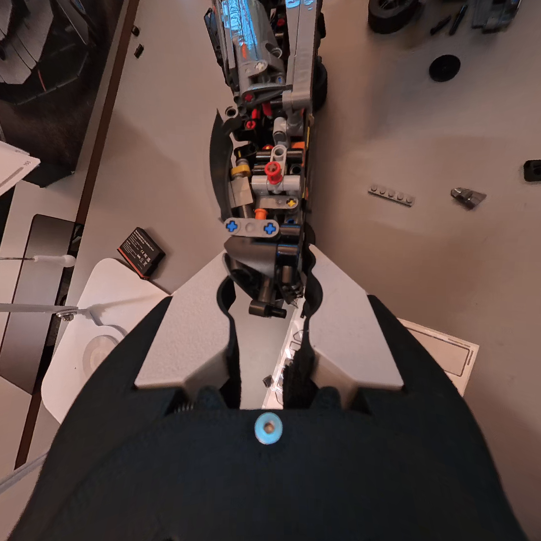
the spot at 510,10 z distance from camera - 0.180 m
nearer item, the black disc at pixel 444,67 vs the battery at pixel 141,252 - The black disc
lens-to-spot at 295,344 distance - 0.225 m
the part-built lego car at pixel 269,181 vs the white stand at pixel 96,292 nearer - The part-built lego car
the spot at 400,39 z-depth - 0.220 m
